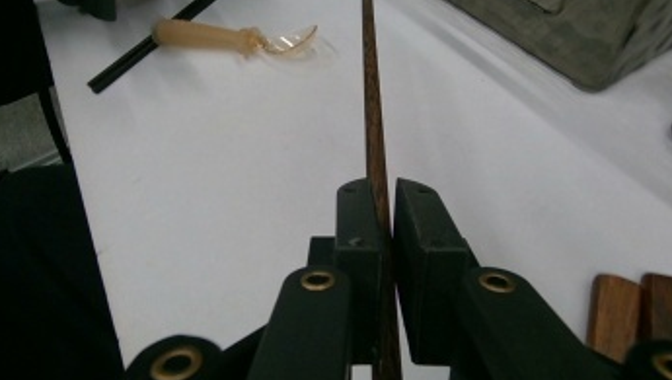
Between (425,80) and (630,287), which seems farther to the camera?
(425,80)

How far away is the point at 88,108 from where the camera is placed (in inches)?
11.38

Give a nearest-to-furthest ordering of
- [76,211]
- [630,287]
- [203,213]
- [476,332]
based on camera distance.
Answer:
[476,332]
[630,287]
[203,213]
[76,211]

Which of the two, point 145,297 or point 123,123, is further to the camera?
point 123,123

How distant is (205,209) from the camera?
22.3cm

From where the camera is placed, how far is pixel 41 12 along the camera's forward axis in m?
0.379

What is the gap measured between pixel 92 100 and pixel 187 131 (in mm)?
89

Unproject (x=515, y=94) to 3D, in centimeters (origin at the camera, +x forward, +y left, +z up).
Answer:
(23.3, -10.0, 5.3)

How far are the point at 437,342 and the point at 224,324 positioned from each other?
0.131m

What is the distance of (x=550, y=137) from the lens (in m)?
0.213

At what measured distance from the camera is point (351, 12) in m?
0.303

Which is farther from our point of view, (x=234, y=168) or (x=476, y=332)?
(x=234, y=168)

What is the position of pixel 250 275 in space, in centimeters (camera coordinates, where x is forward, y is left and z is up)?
(19.7, 3.9, -3.9)

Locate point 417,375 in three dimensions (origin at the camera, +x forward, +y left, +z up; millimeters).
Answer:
(161, -31, -70)

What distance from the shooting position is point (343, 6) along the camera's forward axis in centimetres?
30.9

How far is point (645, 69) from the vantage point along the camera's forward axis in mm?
229

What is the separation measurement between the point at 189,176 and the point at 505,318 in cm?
20.9

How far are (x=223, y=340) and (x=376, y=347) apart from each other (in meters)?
0.124

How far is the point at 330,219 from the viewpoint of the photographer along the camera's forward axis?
207 millimetres

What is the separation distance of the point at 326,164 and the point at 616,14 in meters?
0.154

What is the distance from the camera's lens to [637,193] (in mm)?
188

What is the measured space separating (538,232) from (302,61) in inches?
7.08

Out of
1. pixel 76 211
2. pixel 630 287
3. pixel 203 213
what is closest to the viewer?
pixel 630 287
